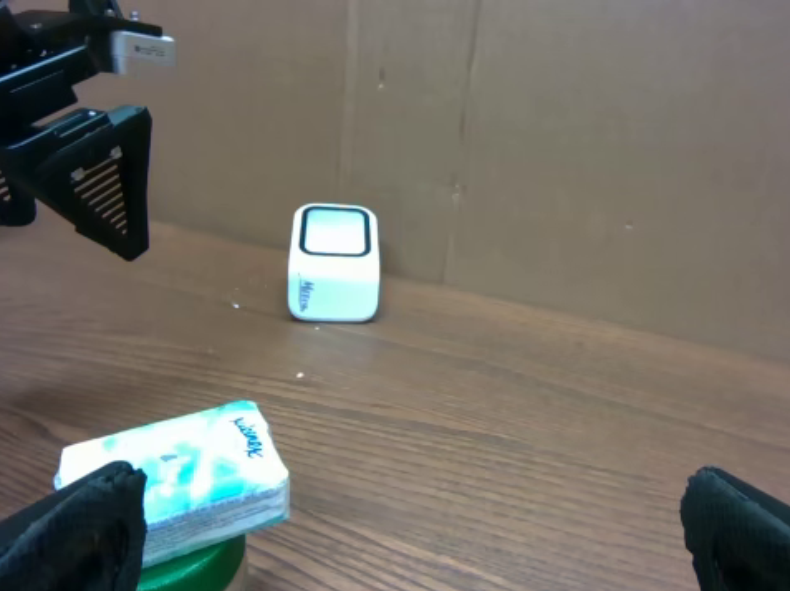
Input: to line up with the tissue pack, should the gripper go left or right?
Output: left
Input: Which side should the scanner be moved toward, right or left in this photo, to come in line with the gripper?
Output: right
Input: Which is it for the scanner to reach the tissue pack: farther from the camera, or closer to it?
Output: closer
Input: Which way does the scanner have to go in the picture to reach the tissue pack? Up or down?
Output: down
